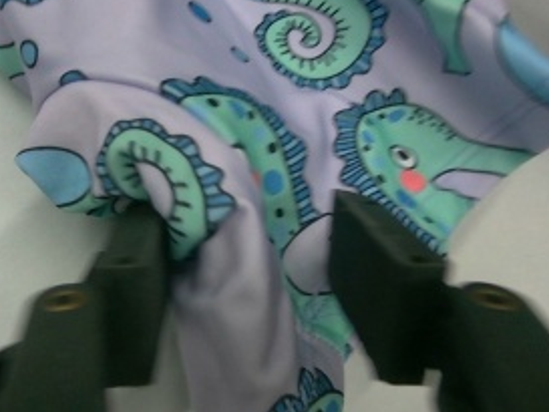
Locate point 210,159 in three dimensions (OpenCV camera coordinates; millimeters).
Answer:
(-12, -9, 80)

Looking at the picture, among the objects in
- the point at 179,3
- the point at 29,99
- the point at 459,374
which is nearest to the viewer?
the point at 459,374

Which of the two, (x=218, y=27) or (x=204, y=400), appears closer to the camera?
(x=204, y=400)

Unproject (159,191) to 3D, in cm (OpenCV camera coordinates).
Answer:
(-2.1, -0.3, 7.8)

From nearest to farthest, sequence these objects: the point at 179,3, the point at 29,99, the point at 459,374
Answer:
the point at 459,374 → the point at 179,3 → the point at 29,99

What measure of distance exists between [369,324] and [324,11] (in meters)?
0.108

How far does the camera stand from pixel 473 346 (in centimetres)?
6.3

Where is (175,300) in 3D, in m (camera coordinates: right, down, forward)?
(-0.019, 0.018, 0.083)

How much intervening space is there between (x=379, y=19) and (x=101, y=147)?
107 millimetres

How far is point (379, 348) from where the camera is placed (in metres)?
0.081

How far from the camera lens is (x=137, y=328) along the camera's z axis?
0.068 meters

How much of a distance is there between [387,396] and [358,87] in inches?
3.70

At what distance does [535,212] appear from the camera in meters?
0.182

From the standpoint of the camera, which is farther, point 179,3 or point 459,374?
point 179,3

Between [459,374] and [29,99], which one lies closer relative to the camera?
[459,374]

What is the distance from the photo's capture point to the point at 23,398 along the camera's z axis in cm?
4.5

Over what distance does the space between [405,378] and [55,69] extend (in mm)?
89

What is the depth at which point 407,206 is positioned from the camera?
0.417 ft

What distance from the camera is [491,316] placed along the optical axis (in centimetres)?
6.7

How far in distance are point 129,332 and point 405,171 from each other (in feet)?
0.311

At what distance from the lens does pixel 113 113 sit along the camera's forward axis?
79 mm

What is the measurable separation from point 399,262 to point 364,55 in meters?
0.093

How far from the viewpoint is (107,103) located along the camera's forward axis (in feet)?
0.262
